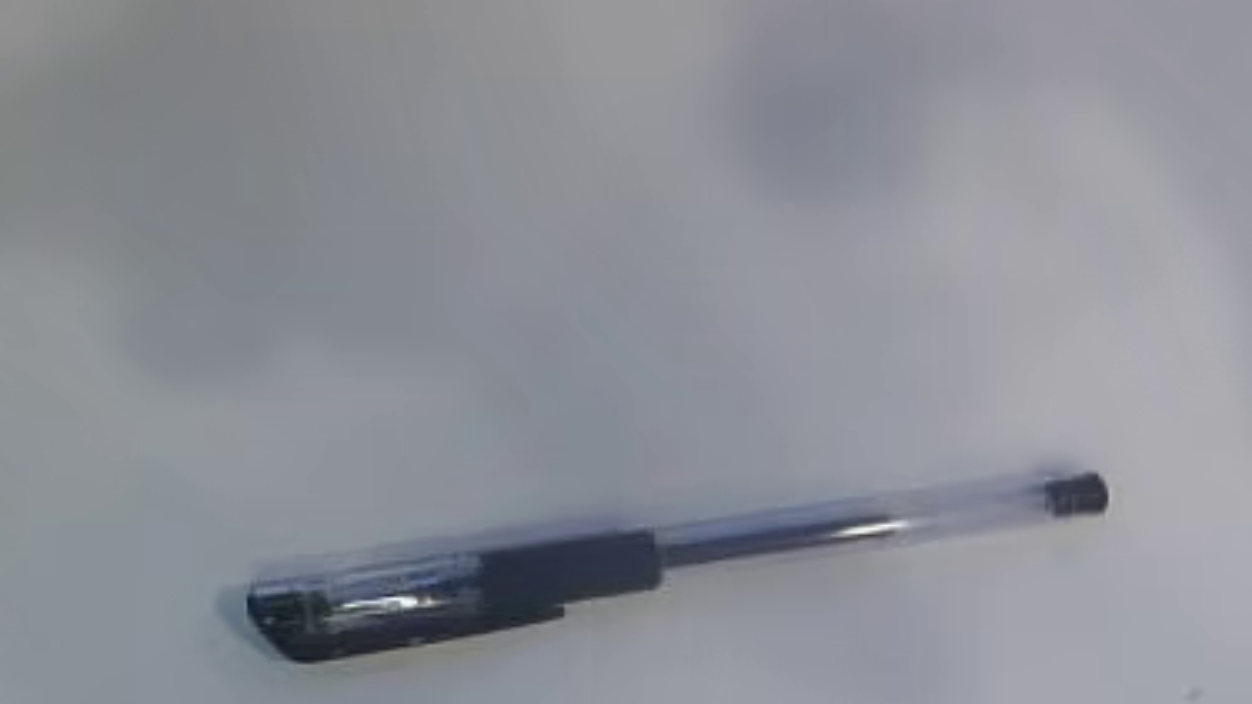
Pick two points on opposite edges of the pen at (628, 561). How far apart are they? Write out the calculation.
Real size ≈ 15.0 cm
Endpoints: (254, 625), (1103, 481)
Size in the image = √((1103 - 254)² + (625 - 481)²) = 861 px
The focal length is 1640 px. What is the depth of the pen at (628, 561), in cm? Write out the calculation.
Distance from the camera = focal length × real size / size in the image = 1640 × 15.0 / 861 = 28.6 cm
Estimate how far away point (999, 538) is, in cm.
28.9
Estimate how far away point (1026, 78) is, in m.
0.300
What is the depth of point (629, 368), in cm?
28.0
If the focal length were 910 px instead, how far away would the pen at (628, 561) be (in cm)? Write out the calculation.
Distance from the camera = focal length × real size / size in the image = 910 × 15.0 / 861 = 15.9 cm
